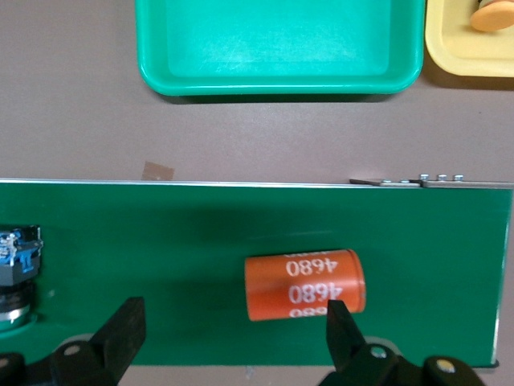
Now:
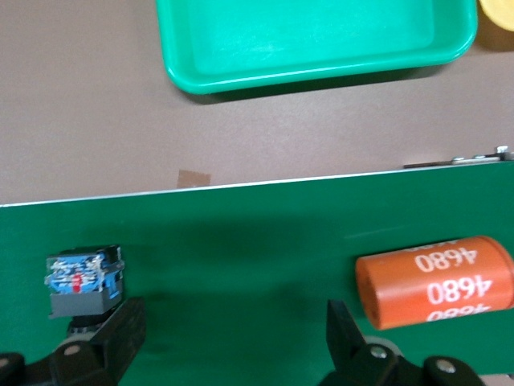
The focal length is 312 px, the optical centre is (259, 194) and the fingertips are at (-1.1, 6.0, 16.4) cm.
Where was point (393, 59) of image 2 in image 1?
[346, 84]
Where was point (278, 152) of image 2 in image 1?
[237, 155]
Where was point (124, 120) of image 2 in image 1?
[97, 109]
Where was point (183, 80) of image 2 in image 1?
[154, 81]
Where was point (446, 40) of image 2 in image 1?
[396, 72]
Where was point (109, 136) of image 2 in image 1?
[82, 123]
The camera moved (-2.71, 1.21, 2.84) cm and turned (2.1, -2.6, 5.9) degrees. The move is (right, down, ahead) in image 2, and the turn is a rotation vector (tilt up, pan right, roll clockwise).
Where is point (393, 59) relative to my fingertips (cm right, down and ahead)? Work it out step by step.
Same point in image 1: (346, 84)
Lens distortion: small
Corrected for the turn = (346, 84) rotated by (-2.1, 2.6, -5.9) degrees = (349, 86)
Parallax in x = 349 − 393 = -44 px
Pixels from centre = 349 − 259 = 90 px
Depth = (focal length × move right − pixels from centre × move ahead) ÷ parallax = (312 × (-2.71) − 90 × 2.84) ÷ (-44) = (-845.52 − 255.6) ÷ (-44) = -1101.12 ÷ (-44) = 25.0 cm
Right of the camera ≈ 10.9 cm
Down from the camera ≈ -11.0 cm
Offset = (right, down, depth) − fingertips = (10.9, -11.0, 25.0) − (-1.1, 6.0, 16.4) = (12.0, -17.0, 8.6) cm
Between the fingers? no
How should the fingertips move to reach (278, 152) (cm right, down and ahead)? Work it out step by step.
Same point in image 1: (237, 155)
Lens distortion: small
Corrected for the turn = (237, 155) rotated by (-2.1, 2.6, -5.9) degrees = (248, 168)
Parallax in x = 248 − 278 = -30 px
Pixels from centre = 248 − 259 = -11 px
Depth = (focal length × move right − pixels from centre × move ahead) ÷ parallax = (312 × (-2.71) − (-11) × 2.84) ÷ (-30) = (-845.52 − (-31.24)) ÷ (-30) = -814.28 ÷ (-30) = 27.1 cm
Right of the camera = (x − centre x) × depth ÷ focal length = (278 − 259) × 27.1 ÷ 312 = 1.7 cm
Down from the camera = (y − centre y) × depth ÷ focal length = (152 − 194) × 27.1 ÷ 312 = -3.6 cm
Offset = (right, down, depth) − fingertips = (1.7, -3.6, 27.1) − (-1.1, 6.0, 16.4) = (2.8, -9.6, 10.7) cm
Between the fingers? no
